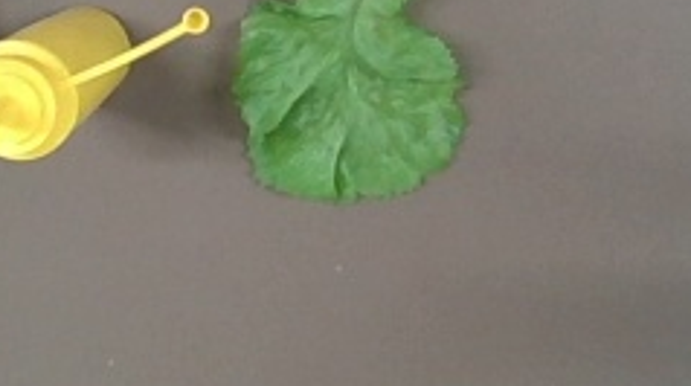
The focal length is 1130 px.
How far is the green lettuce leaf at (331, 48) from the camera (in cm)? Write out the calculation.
True span ≈ 9.4 cm
Edges: (240, 61), (430, 34)
Span in the image = √((430 − 240)² + (61 − 34)²) = 192 px
Distance from the camera = focal length × true span / span in the image = 1130 × 9.4 / 192 = 55.3 cm
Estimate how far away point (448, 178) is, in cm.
58.1
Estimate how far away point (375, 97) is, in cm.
56.0
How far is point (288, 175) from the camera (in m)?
0.567
